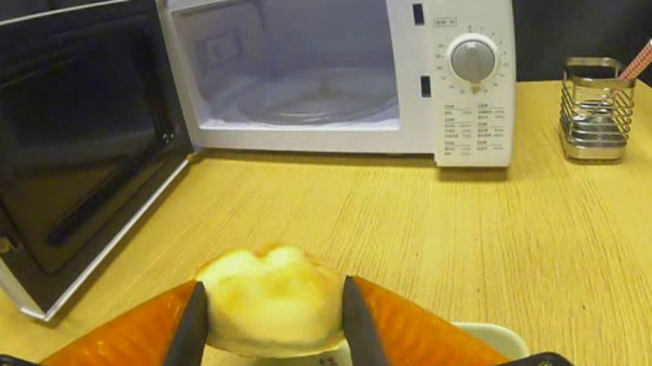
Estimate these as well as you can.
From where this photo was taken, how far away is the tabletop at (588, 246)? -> The depth is 0.272 m.
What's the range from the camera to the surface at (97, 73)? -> The camera is 0.305 m from the surface at (97, 73).
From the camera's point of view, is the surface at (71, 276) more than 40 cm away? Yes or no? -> No
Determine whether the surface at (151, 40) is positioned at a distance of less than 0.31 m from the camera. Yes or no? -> No
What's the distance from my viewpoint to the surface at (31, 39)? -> Maybe 0.214 m.
